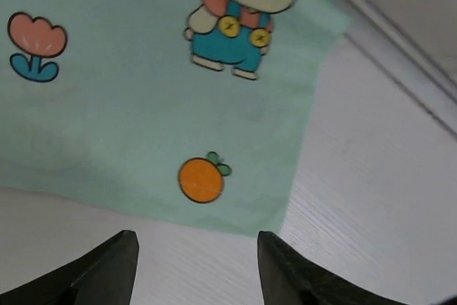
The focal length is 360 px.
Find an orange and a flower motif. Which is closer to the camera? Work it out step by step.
Orange: pixel (201, 176), depth ≈ 26.8 cm
Flower motif: pixel (40, 39), depth ≈ 24.1 cm
Comparison: 24.1 < 26.8
Answer: flower motif
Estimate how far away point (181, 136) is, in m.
0.26
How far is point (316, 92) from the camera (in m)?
0.28
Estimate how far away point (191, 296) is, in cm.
27.4
